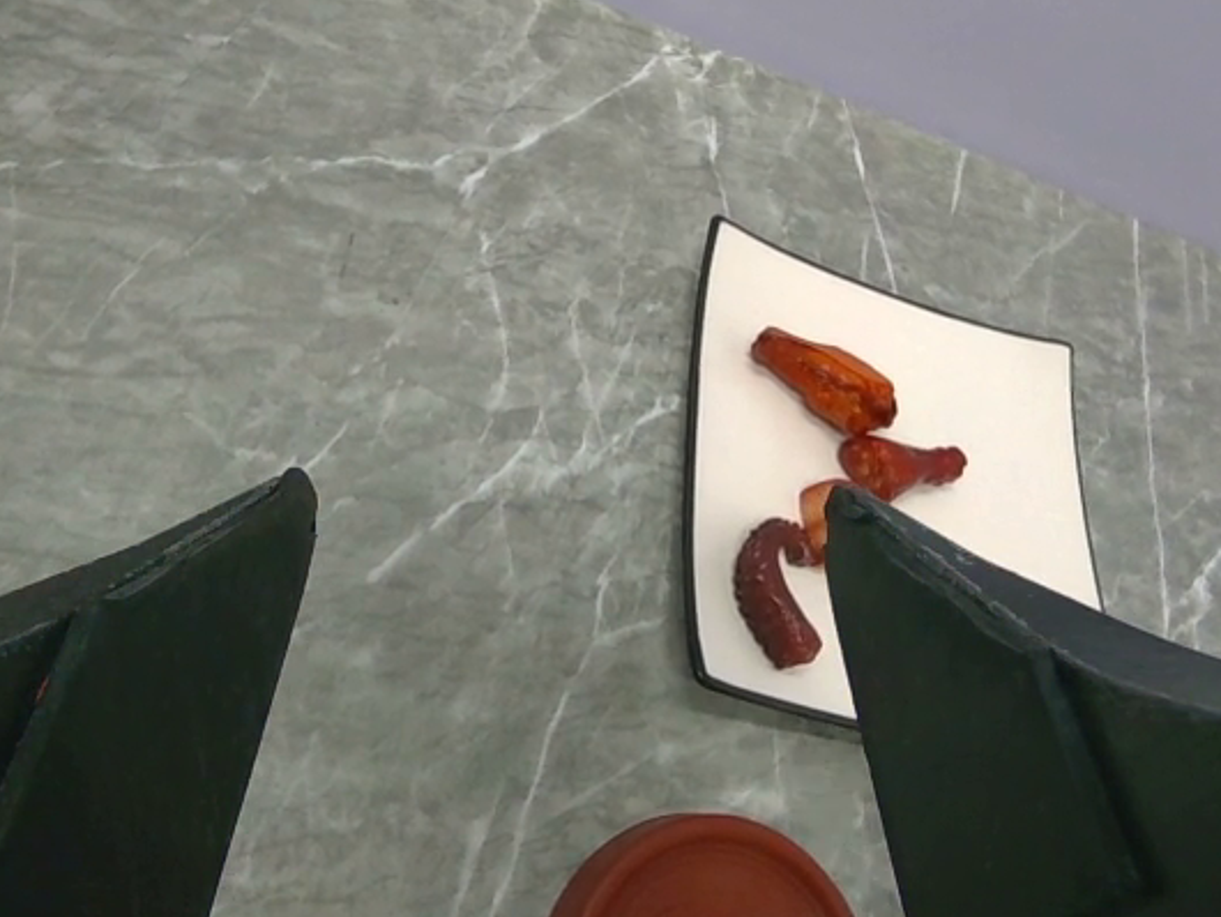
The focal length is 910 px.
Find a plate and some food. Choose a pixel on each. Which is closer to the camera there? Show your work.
Plate: pixel (984, 390), depth ≈ 44.3 cm
Food: pixel (770, 609), depth ≈ 32.9 cm
Depths: 32.9 < 44.3
Closer: food
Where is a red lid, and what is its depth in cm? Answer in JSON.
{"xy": [683, 876], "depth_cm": 28.5}
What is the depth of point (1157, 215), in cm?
61.8
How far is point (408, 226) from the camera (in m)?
0.375
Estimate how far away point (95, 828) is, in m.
0.088
